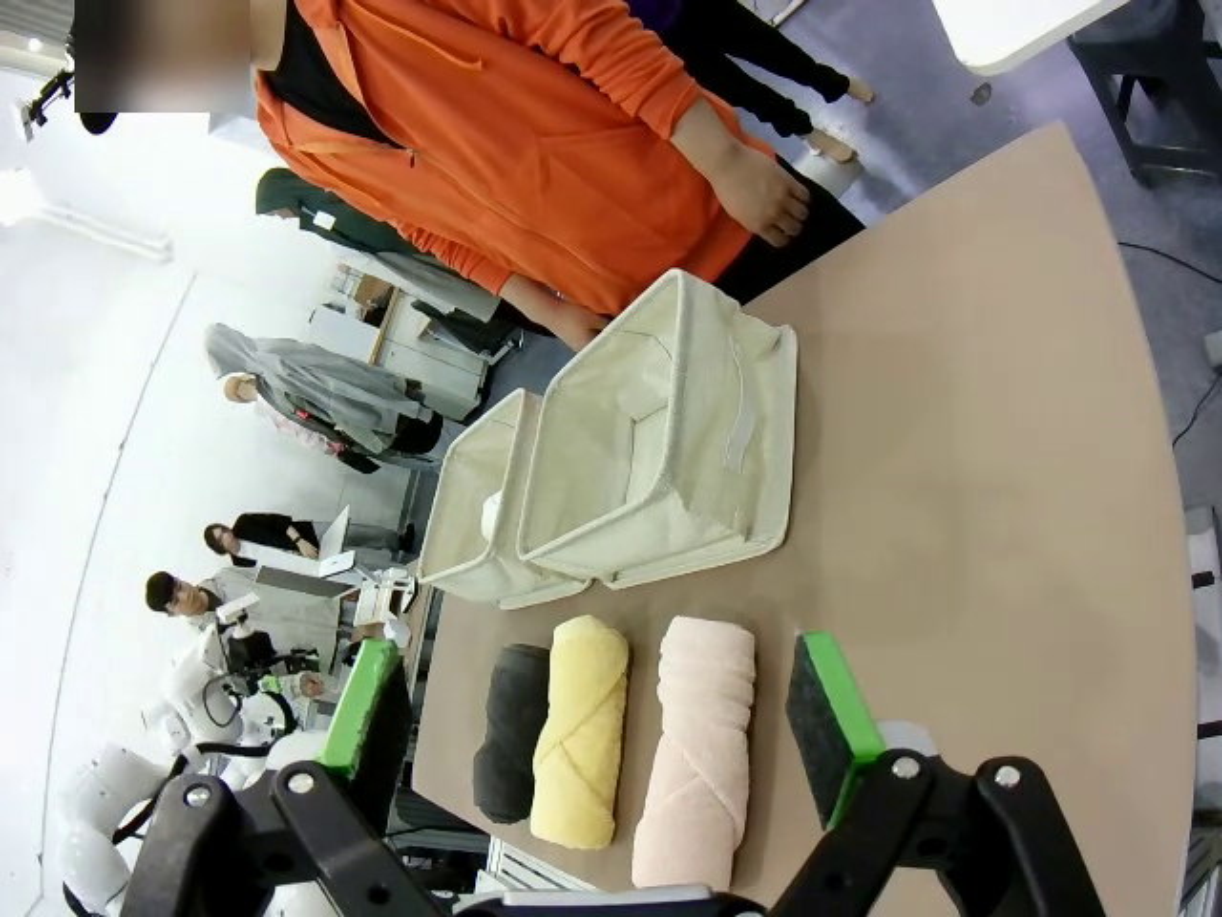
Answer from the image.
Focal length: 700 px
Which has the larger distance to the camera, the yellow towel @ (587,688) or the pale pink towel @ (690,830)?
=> yellow towel
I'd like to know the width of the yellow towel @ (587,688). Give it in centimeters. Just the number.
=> 7.4
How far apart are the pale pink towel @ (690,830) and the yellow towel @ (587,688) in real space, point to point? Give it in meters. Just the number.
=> 0.209
